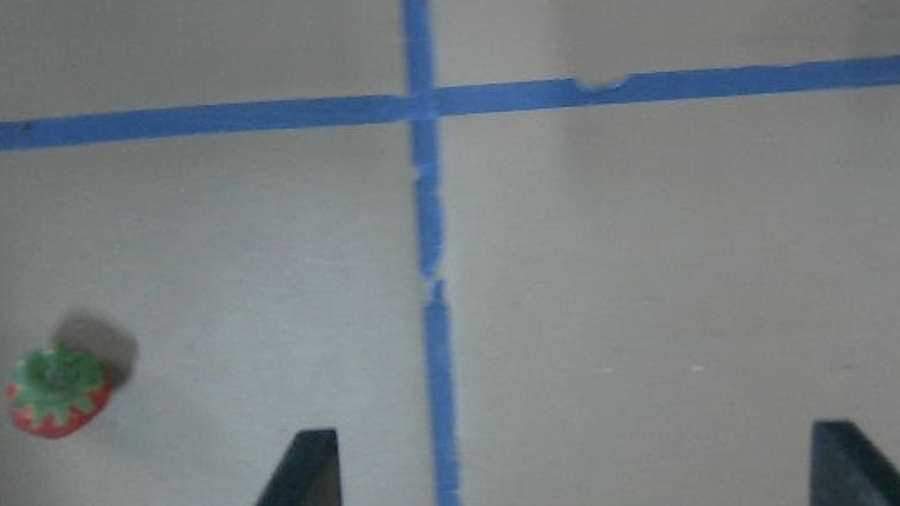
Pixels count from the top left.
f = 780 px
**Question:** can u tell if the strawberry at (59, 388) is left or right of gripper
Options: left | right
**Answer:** left

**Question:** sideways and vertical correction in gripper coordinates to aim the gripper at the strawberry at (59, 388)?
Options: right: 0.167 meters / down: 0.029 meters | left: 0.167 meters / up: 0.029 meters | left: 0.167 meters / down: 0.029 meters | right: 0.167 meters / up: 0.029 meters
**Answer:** left: 0.167 meters / down: 0.029 meters

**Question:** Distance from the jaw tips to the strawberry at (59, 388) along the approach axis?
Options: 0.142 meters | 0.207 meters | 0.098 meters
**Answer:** 0.098 meters

